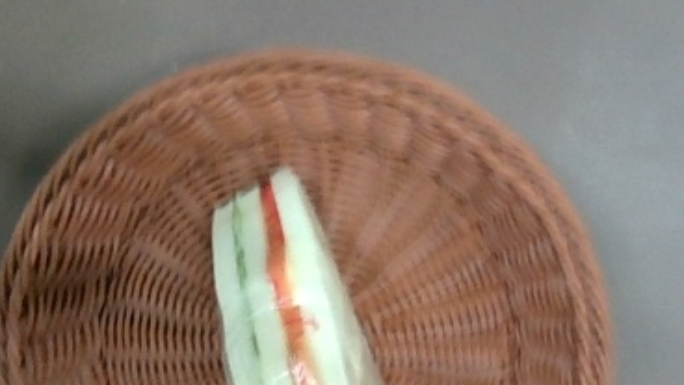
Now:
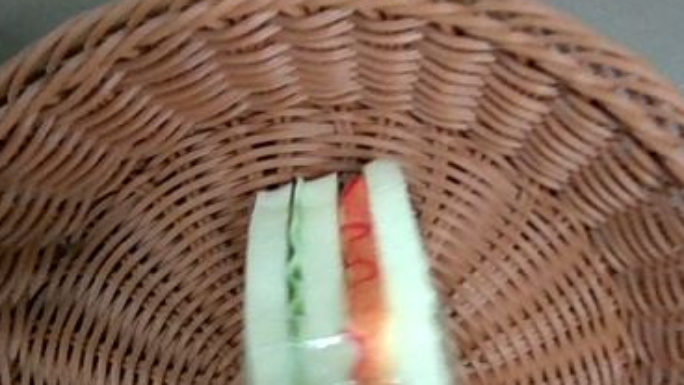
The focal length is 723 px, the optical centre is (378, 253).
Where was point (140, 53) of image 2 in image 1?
[118, 149]
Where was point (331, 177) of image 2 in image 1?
[256, 189]
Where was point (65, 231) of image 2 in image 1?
[108, 265]
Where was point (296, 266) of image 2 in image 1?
[240, 249]
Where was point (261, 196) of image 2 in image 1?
[217, 212]
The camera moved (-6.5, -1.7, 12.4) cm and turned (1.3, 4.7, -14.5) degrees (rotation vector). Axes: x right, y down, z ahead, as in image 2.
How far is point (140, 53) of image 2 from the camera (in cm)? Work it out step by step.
Match in image 1: (118, 149)
Lens distortion: small
Without the rotation = (118, 149) rotated by (-1.3, -4.7, 14.5) degrees = (84, 91)
Disparity in x = 84 − 140 = -56 px
Pixels from centre = 84 − 378 = -294 px
Depth = (focal length × move right − pixels from centre × move ahead) / disparity = (723 × (-6.5) − (-294) × 12.4) / (-56) = (-4699.5 − (-3645.6)) / (-56) = -1053.9 / (-56) = 18.8 cm
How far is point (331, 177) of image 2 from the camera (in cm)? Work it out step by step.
Match in image 1: (256, 189)
Lens distortion: small
Without the rotation = (256, 189) rotated by (-1.3, -4.7, 14.5) degrees = (213, 168)
Disparity in x = 213 − 331 = -118 px
Pixels from centre = 213 − 378 = -165 px
Depth = (focal length × move right − pixels from centre × move ahead) / disparity = (723 × (-6.5) − (-165) × 12.4) / (-118) = (-4699.5 − (-2046)) / (-118) = -2653.5 / (-118) = 22.5 cm
